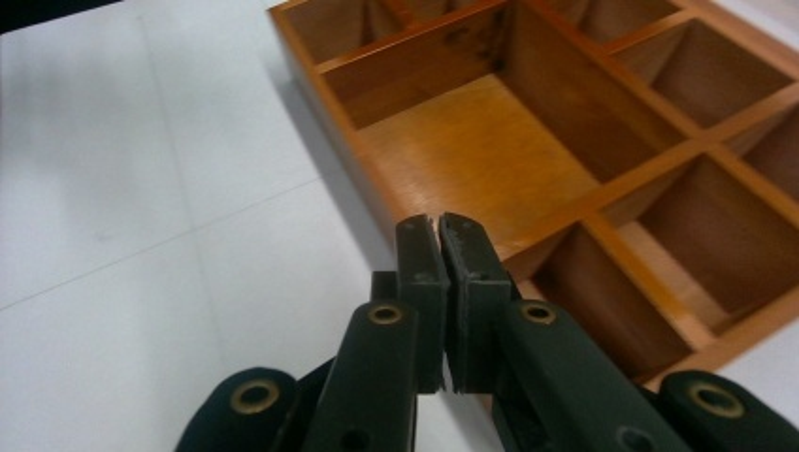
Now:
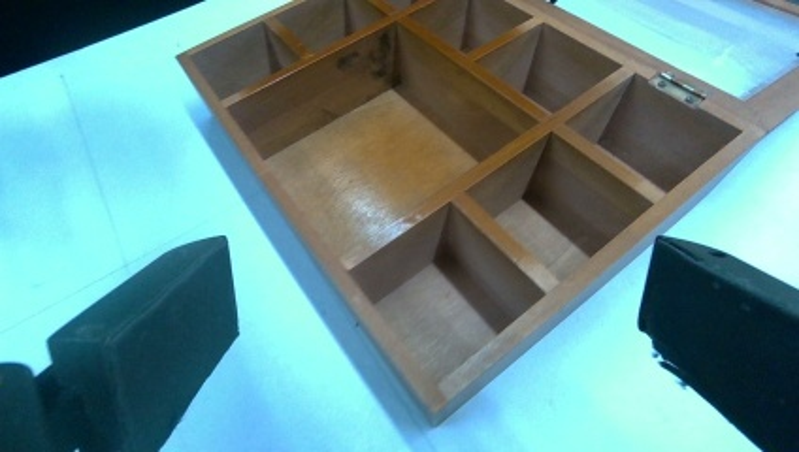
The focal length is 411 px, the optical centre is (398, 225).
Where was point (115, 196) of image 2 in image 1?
[186, 154]
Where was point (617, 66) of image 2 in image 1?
[787, 81]
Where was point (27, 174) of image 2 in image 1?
[99, 118]
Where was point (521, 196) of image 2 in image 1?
[636, 217]
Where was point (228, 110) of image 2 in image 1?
[324, 76]
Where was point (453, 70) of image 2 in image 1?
[581, 62]
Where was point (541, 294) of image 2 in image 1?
[688, 350]
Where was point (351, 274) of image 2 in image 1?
hidden
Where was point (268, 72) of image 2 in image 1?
[360, 38]
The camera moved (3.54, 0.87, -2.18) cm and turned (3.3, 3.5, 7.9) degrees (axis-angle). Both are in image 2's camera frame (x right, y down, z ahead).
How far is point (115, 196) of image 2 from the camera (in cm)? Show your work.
Same point in image 1: (186, 154)
Lens distortion: small
Corrected for the turn = (186, 154) rotated by (-3.3, -3.5, -7.9) degrees = (148, 208)
Disparity in x = 148 − 115 = 33 px
Pixels from centre = 148 − 398 = -250 px
Depth = (focal length × move right − pixels from centre × move ahead) / disparity = (411 × 3.54 − (-250) × (-2.18)) / 33 = (1454.94 − 545) / 33 = 909.94 / 33 = 27.6 cm
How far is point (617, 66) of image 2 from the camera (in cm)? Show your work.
Same point in image 1: (787, 81)
Lens distortion: small
Corrected for the turn = (787, 81) rotated by (-3.3, -3.5, -7.9) degrees = (715, 67)
Disparity in x = 715 − 617 = 98 px
Pixels from centre = 715 − 398 = 317 px
Depth = (focal length × move right − pixels from centre × move ahead) / disparity = (411 × 3.54 − 317 × (-2.18)) / 98 = (1454.94 − (-691.06)) / 98 = 2146 / 98 = 21.9 cm
